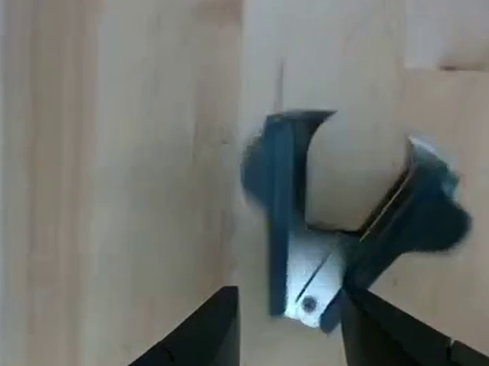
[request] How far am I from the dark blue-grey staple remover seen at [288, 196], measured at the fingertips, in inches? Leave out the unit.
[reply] 1.4
